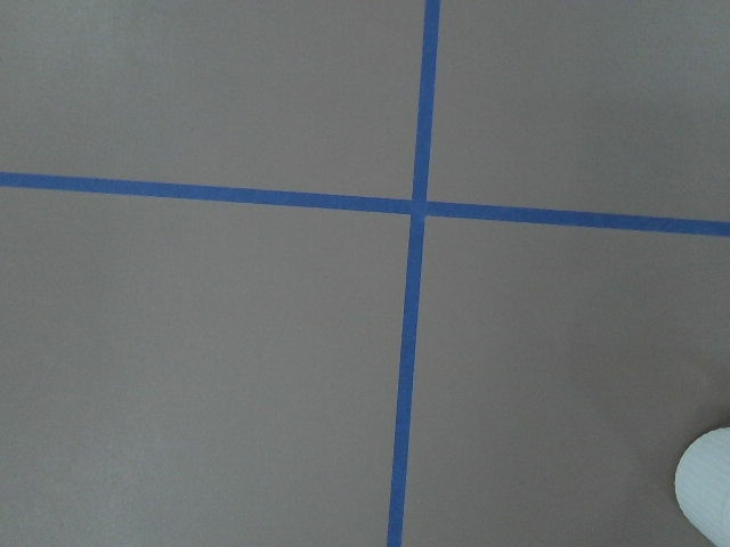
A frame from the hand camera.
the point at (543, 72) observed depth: 34.7 cm
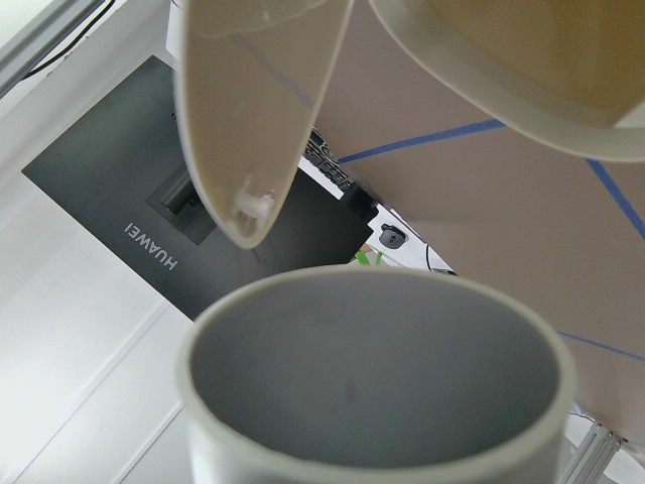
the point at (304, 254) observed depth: 79.2 cm
